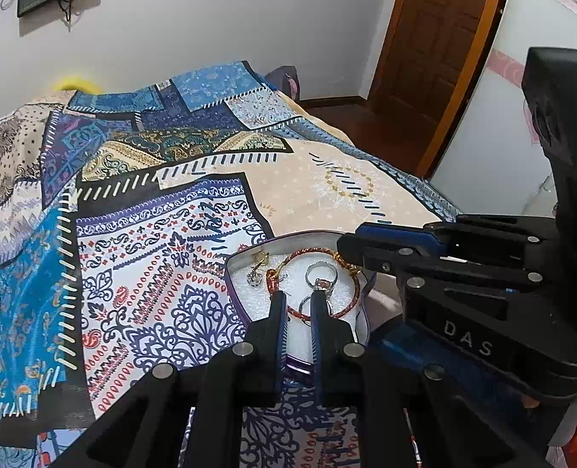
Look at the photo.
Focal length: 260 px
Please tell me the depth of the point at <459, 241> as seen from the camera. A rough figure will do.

~5 in

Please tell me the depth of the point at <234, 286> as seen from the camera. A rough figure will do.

~6 in

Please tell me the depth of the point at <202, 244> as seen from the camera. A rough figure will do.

~8 in

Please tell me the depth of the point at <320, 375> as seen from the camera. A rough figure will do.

~3 in

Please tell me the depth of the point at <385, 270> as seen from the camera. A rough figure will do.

~5 in

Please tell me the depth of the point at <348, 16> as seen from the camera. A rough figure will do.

~50 in

